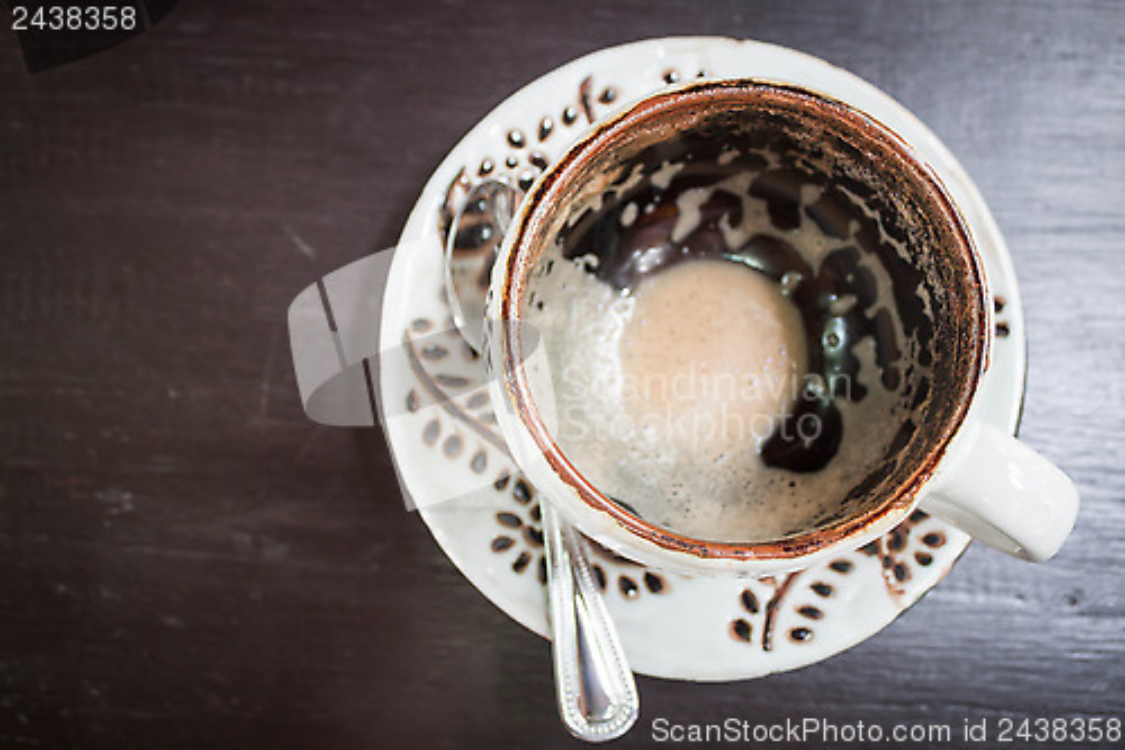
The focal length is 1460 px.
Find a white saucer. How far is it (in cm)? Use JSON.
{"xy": [507, 503], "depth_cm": 31.4}
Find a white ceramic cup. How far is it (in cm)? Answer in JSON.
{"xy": [946, 341], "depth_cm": 28.4}
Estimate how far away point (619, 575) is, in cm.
31.2
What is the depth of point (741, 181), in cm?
30.7
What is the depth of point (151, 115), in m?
0.357
